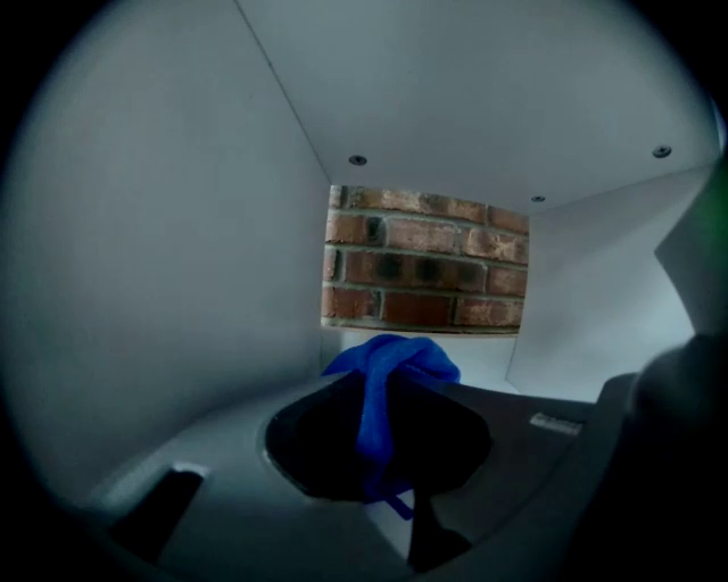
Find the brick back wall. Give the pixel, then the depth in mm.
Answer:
(423, 260), 267 mm

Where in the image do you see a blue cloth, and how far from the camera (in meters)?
(391, 362), 0.098 meters

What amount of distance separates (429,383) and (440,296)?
222 millimetres

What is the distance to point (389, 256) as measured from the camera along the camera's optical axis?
0.27m

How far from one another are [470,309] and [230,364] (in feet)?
1.05

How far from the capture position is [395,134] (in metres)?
0.09

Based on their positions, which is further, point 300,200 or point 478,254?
point 478,254

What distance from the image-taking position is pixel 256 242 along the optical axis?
79mm

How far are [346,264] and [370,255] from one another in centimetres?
4.1

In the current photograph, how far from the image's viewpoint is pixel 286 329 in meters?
0.12

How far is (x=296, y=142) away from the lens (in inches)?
3.49

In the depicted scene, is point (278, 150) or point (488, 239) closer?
point (278, 150)

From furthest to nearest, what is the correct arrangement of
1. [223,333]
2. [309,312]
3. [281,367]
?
[309,312], [281,367], [223,333]

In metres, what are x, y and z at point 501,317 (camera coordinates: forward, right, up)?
(0.272, 0.246, -0.053)

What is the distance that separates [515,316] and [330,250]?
0.36 m

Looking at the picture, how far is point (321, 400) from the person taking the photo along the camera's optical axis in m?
0.06

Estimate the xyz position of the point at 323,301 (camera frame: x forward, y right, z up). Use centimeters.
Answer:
(28.1, -7.5, -2.1)

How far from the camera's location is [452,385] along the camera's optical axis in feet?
0.21

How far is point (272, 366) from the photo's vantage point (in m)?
0.10
